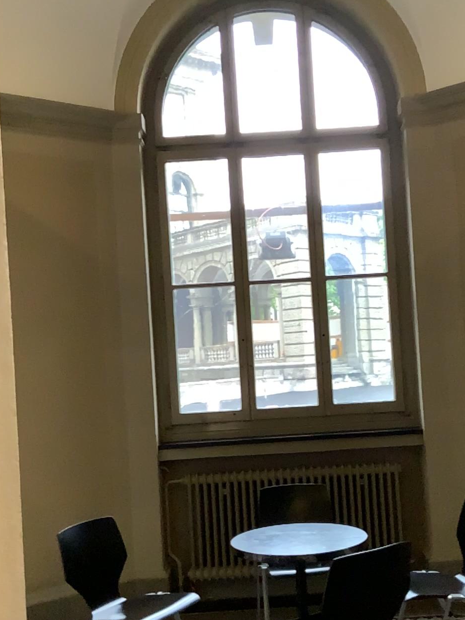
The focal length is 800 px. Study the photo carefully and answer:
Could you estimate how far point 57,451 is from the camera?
4.89 metres

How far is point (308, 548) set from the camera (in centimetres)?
355

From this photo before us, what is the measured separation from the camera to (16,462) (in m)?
2.61

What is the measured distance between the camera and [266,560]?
3.55m

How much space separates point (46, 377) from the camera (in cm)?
490
